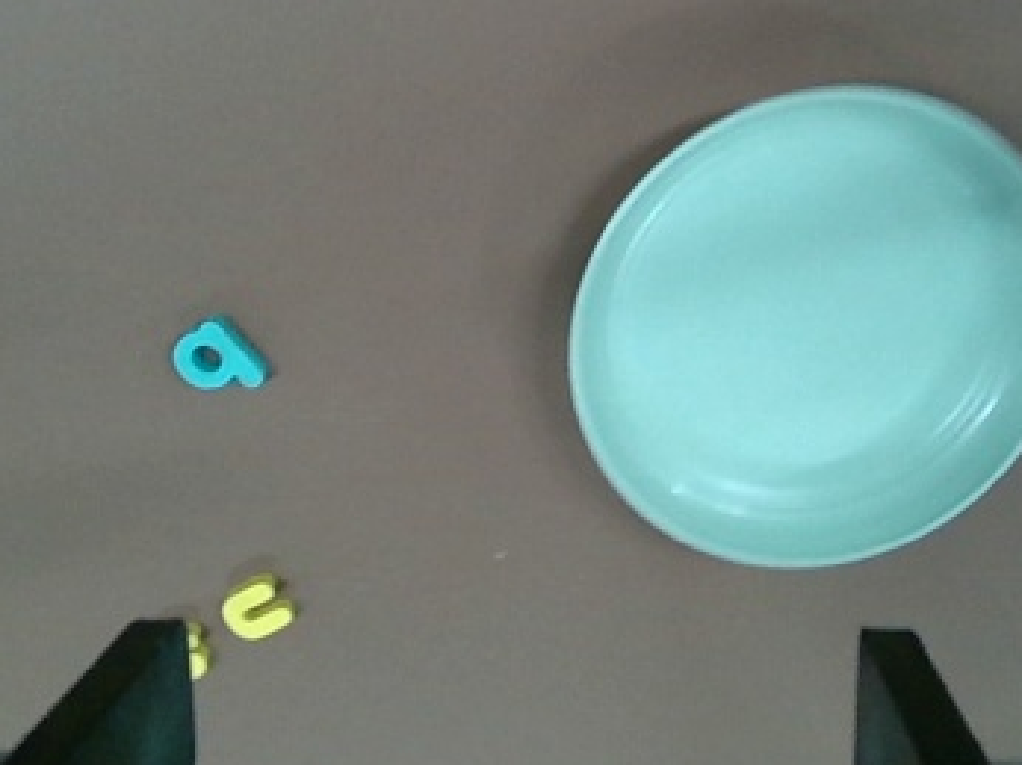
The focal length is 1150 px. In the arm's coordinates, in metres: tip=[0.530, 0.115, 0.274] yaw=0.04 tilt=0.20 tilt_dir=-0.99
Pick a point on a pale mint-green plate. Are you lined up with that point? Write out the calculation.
Pale mint-green plate: pixel (822, 335)
Going straight down, the gripper lands at: (496, 190)
Error right in the picture ≈ 0.128 m
Error up in the picture ≈ -0.064 m
Picture right, in the arm's axes = (cos(yaw), sin(yaw)) = (cos(0.04), sin(0.04)) = (0.999, 0.040)
Picture up, in the arm's axes = (-sin(yaw), cos(yaw)) = (-0.040, 0.999)
Move = error right × picture right + error up × picture up = 0.128 × (0.999, 0.040) + (-0.064) × (-0.040, 0.999) = (0.130, -0.059) m
New position = tip + move = (0.530, 0.115) + (0.130, -0.059) = (0.660, 0.056) m
Distance to move = √(0.130² + (-0.059)²) = 0.143 m
Lined up (within 0.02 m)? 0.143 ≥ 0.02, so no
